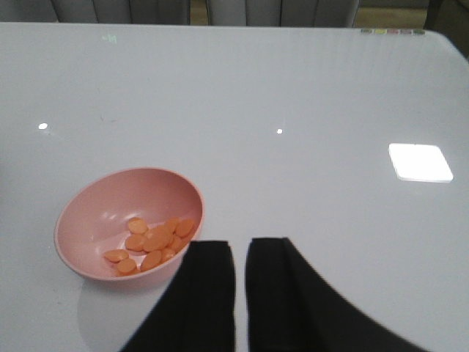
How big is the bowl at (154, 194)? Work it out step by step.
Actual size ≈ 12.8 cm
Edge pixels: (63, 210), (193, 239)
Size in the image = sqrt((193 - 63)^2 + (239 - 210)^2) = 133 px
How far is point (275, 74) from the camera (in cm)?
65.9
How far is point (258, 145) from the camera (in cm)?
50.6
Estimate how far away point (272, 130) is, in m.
0.530
